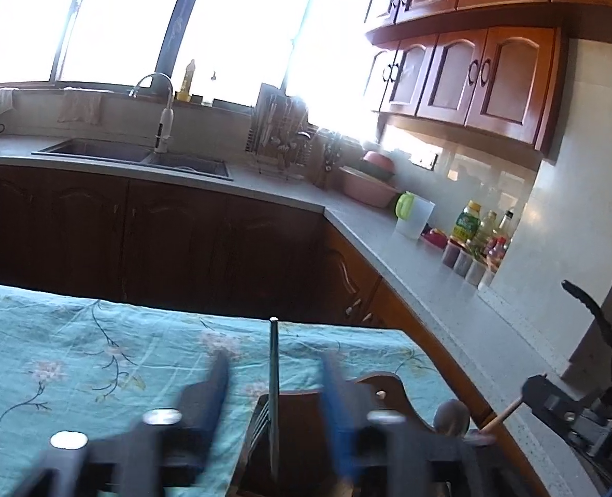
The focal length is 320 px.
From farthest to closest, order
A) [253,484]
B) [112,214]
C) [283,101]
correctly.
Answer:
1. [283,101]
2. [112,214]
3. [253,484]

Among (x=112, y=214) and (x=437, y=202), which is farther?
(x=437, y=202)

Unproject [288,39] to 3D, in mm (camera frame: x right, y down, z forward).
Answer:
(-63, -1187, 1534)

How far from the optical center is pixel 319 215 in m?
1.199

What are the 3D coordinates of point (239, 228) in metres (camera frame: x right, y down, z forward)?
(-0.239, -0.074, 1.136)

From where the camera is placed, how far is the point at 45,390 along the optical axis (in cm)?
23.2

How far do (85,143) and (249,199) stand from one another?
33.86 inches

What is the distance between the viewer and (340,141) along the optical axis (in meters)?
1.492

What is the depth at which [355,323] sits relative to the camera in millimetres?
878

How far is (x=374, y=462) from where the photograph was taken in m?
0.063

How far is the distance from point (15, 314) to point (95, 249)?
2.617 ft

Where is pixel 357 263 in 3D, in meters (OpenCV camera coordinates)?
(0.151, 0.042, 0.925)

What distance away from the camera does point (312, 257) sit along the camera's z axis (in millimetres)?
1210

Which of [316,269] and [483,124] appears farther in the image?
[316,269]

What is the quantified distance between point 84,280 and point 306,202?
91.0 cm

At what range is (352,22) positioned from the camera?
1528 mm

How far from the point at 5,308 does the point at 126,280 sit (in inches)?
32.82

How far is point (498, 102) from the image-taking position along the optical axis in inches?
31.05

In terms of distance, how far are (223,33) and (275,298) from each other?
1423mm

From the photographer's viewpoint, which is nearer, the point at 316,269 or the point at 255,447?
the point at 255,447

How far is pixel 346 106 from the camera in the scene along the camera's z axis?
176.5 centimetres

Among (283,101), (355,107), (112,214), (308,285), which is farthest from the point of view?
(355,107)

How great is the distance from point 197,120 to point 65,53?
3.153 feet
